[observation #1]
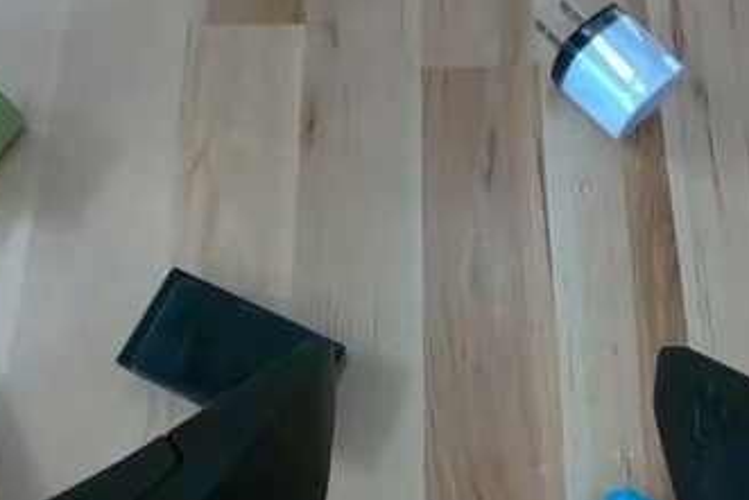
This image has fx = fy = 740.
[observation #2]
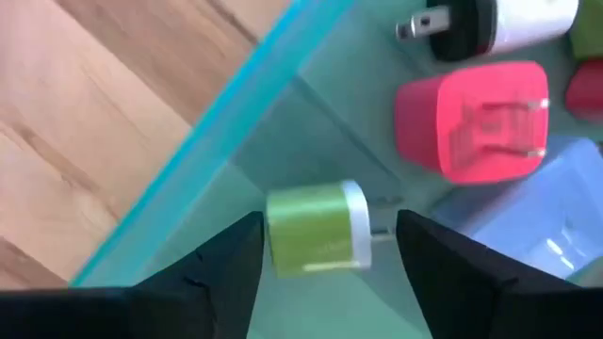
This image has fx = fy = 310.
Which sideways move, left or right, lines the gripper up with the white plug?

right

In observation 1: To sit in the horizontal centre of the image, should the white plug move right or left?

left

